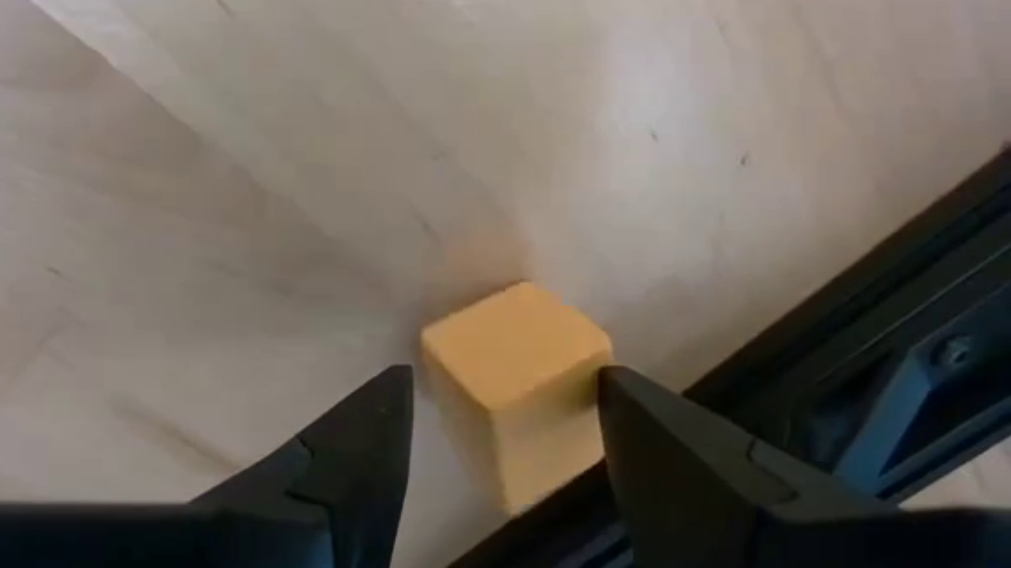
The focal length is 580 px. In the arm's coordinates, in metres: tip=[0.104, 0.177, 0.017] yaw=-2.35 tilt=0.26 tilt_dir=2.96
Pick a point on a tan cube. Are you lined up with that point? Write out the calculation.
Tan cube: at (515, 364)
Spot straight below the gripper: (507, 385)
Gap right in the image ≈ 0.001 m
Gap up in the image ≈ 0.004 m
Image right, in the arm's axes = (cos(yaw), sin(yaw)) = (cos(-2.35), sin(-2.35)) = (-0.703, -0.711)
Image up, in the arm's axes = (-sin(yaw), cos(yaw)) = (0.711, -0.703)
Move = gap right × image right + gap up × image up = 0.001 × (-0.703, -0.711) + 0.004 × (0.711, -0.703) = (0.002, -0.004) m
New position = tip + move = (0.104, 0.177) + (0.002, -0.004) = (0.106, 0.173) m
Distance to move = √(0.002² + (-0.004)²) = 0.004 m
Lined up (within 0.02 m)? 0.004 < 0.02, so yes
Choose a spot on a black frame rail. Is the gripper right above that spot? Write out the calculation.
Black frame rail: at (875, 373)
Spot straight below the gripper: (507, 385)
Gap right in the image ≈ 0.089 m
Gap up in the image ≈ -0.013 m (measured parallel to the ground, though from here the point appears above the landing spot)
Image right, in the arm's axes = (cos(yaw), sin(yaw)) = (cos(-2.35), sin(-2.35)) = (-0.703, -0.711)
Image up, in the arm's axes = (-sin(yaw), cos(yaw)) = (0.711, -0.703)
Move = gap right × image right + gap up × image up = 0.089 × (-0.703, -0.711) + (-0.013) × (0.711, -0.703) = (-0.072, -0.054) m
New position = tip + move = (0.104, 0.177) + (-0.072, -0.054) = (0.032, 0.123) m
Distance to move = √((-0.072)² + (-0.054)²) = 0.090 m
Lined up (within 0.02 m)? 0.090 ≥ 0.02, so no
